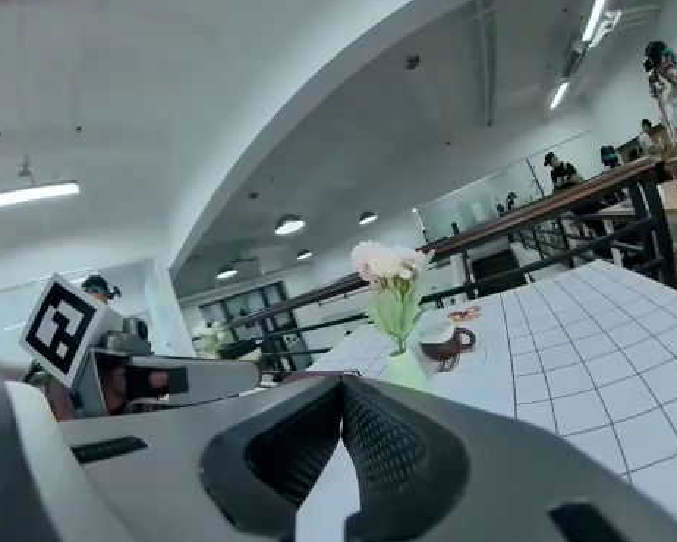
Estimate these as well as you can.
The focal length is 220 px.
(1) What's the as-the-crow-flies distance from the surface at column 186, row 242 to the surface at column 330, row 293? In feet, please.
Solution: 7.1 ft
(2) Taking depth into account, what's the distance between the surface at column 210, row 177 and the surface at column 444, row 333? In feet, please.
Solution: 7.3 ft
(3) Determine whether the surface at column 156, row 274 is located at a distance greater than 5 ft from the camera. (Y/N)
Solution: Y
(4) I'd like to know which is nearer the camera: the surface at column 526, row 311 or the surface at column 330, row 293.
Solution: the surface at column 526, row 311
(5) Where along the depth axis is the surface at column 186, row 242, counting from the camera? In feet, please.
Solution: 8.0 ft
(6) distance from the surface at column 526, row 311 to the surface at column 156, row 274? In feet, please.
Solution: 13.0 ft
